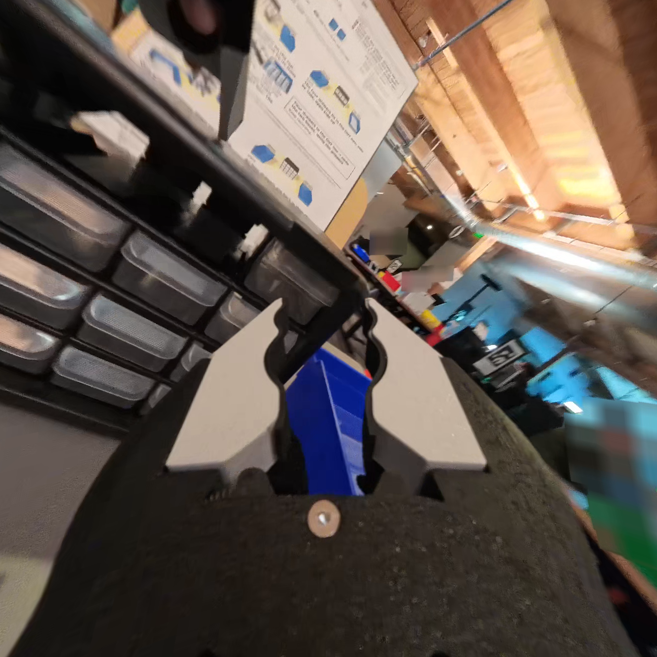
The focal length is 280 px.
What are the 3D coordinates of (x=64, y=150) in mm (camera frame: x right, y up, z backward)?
(-134, 91, -140)

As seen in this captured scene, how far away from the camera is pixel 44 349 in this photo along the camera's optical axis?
171 mm

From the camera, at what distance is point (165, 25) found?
15.2 centimetres

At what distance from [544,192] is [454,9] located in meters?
2.640

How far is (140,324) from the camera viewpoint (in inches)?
6.79

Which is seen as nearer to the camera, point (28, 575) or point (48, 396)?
point (28, 575)

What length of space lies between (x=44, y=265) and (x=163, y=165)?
87 millimetres

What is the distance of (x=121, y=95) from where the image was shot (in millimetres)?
117

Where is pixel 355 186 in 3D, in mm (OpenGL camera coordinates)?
(44, 227, -442)

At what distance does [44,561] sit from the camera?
14.7cm

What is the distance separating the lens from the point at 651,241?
3.330 m

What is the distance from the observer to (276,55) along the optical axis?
36.7 cm

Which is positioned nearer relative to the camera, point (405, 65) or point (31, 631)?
point (31, 631)

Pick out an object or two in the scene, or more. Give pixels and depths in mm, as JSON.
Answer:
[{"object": "blue bin", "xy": [330, 409], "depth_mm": 271}, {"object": "cabinet", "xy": [149, 199], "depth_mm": 154}]

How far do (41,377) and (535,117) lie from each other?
5.097 metres

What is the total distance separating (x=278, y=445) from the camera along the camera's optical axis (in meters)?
0.073

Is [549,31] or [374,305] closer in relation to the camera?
[374,305]

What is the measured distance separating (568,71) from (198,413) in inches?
151.21
